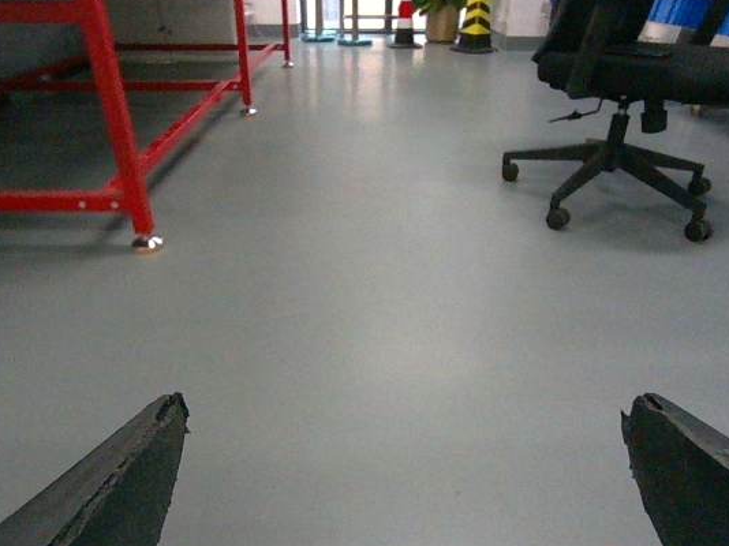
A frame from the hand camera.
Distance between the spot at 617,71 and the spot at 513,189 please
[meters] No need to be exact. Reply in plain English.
In the real scene, the spot at 617,71 and the spot at 513,189 are separated by 0.52 meters, point to point.
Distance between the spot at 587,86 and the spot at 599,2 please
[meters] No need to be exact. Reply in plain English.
In the real scene, the spot at 587,86 and the spot at 599,2 are separated by 0.20 meters, point to point.
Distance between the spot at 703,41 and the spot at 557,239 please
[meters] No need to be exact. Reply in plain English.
In the real scene, the spot at 703,41 and the spot at 557,239 are separated by 0.81 meters, point to point.
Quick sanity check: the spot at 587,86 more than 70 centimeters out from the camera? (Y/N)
Y
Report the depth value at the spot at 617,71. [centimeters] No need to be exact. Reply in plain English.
The range from the camera to the spot at 617,71 is 138 centimeters.
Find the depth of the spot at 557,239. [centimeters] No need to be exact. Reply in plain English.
The depth of the spot at 557,239 is 150 centimeters.
